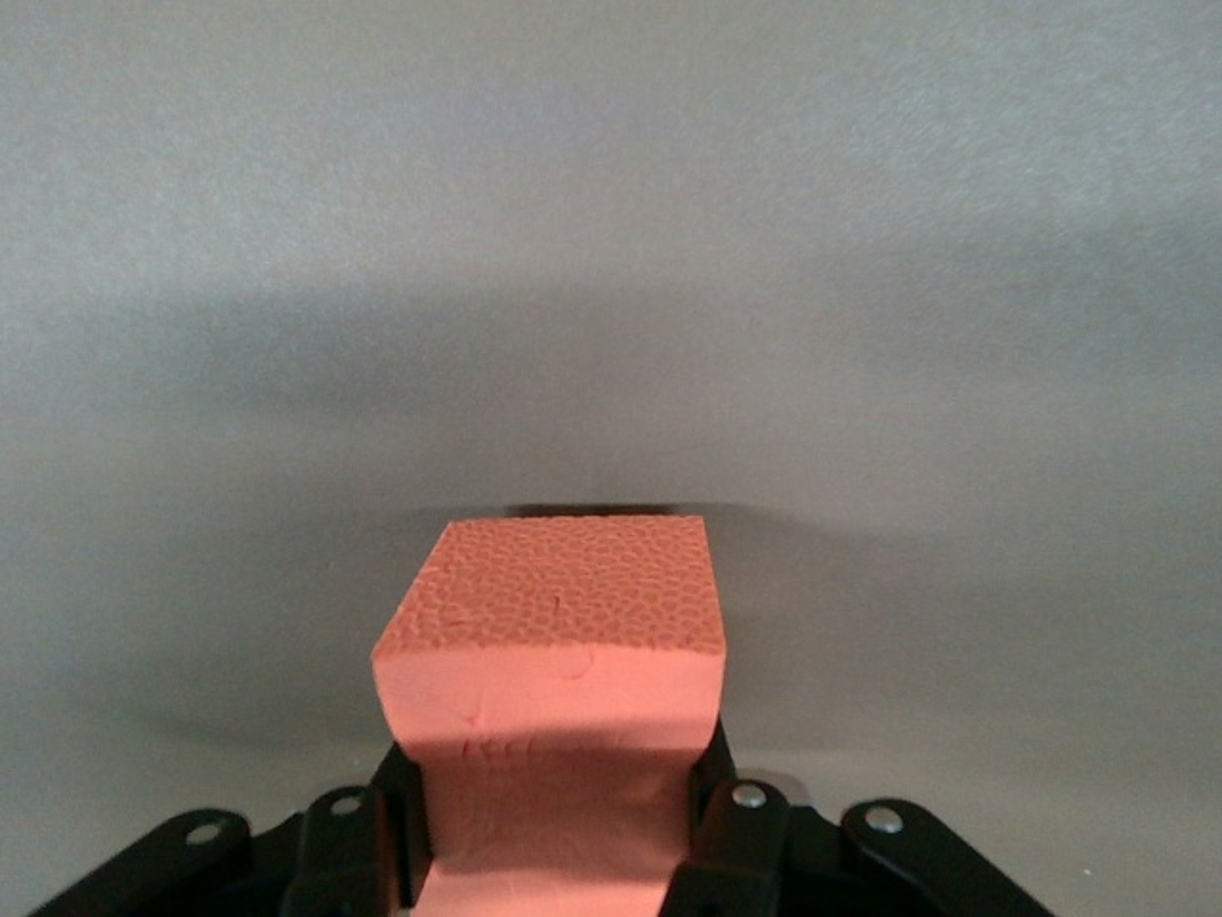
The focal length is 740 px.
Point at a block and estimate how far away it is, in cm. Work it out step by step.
Pixel: (548, 658)
Edges: (386, 716), (716, 716)
Size in pixels = 716 − 386 = 330 px
Actual size ≈ 5.6 cm
Distance = focal length × actual size ÷ size in pixels = 740 × 5.6 ÷ 330 = 12.6 cm
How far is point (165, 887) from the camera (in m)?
0.095
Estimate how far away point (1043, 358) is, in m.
0.172
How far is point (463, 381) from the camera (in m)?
0.187
